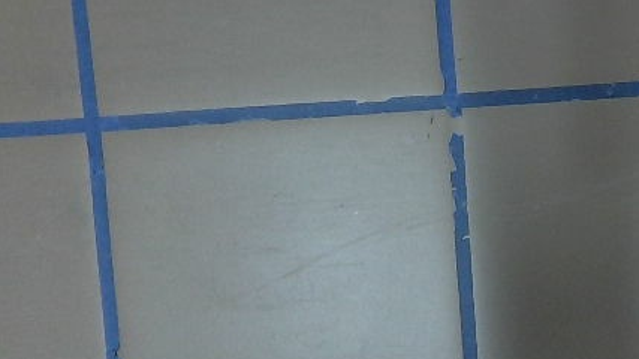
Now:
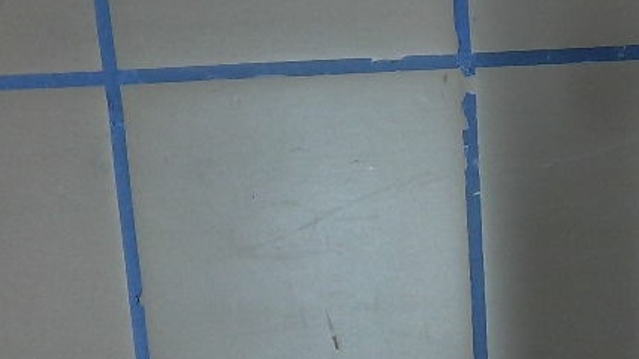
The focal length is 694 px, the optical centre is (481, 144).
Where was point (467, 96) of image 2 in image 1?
[454, 137]
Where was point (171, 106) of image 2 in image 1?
[152, 153]
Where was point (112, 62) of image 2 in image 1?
[94, 108]
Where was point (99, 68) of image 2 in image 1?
[80, 115]
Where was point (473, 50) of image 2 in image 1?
[459, 90]
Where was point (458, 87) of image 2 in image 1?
[445, 128]
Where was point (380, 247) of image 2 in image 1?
[367, 295]
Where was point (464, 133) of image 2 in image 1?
[452, 175]
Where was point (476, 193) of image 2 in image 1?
[465, 237]
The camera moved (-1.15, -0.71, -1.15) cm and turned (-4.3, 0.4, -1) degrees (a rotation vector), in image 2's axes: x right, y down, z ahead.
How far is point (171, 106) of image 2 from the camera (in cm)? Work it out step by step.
Same point in image 1: (152, 153)
Lens distortion: small
Corrected for the turn = (152, 153) rotated by (4.3, -0.4, 1) degrees = (146, 95)
Shift in x = 146 − 171 = -25 px
Pixels from centre = 146 − 481 = -335 px
Depth = (focal length × move right − pixels from centre × move ahead) / shift = (694 × (-1.15) − (-335) × (-1.15)) / (-25) = (-798.1 − 385.25) / (-25) = -1183.35 / (-25) = 47.3 cm
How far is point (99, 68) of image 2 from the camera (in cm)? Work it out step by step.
Same point in image 1: (80, 115)
Lens distortion: small
Corrected for the turn = (80, 115) rotated by (4.3, -0.4, 1) degrees = (72, 55)
Shift in x = 72 − 99 = -27 px
Pixels from centre = 72 − 481 = -409 px
Depth = (focal length × move right − pixels from centre × move ahead) / shift = (694 × (-1.15) − (-409) × (-1.15)) / (-27) = (-798.1 − 470.35) / (-27) = -1268.45 / (-27) = 47.0 cm
